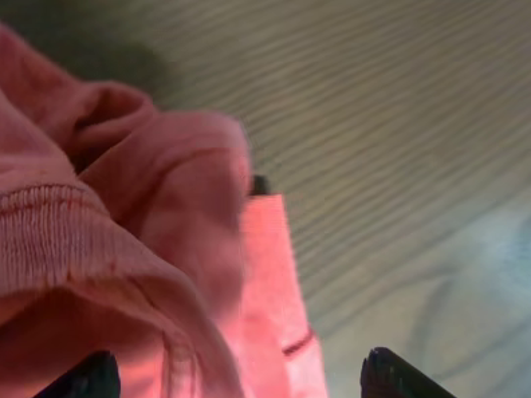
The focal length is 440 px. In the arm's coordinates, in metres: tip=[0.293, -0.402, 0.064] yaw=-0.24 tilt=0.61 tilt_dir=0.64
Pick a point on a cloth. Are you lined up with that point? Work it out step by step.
Cloth: pixel (40, 231)
Where the gripper would land if lowered straight down: (204, 345)
Offset right in the image: about -0.039 m
Offset up in the image: about 0.031 m
Image right, in the arm's axes = (cos(yaw), sin(yaw)) = (cos(-0.24), sin(-0.24)) = (0.971, -0.238)
Image up, in the arm's axes = (-sin(yaw), cos(yaw)) = (0.238, 0.971)
Move = offset right * image right + offset up * image up = -0.039 * (0.971, -0.238) + 0.031 * (0.238, 0.971) = (-0.030, 0.039) m
Goal = tip + move = (0.293, -0.402) + (-0.030, 0.039) = (0.263, -0.363) m
Length of the move = sqrt((-0.030)^2 + 0.039^2) = 0.049 m
Lined up (within 0.02 m)? 0.049 >= 0.02, so no
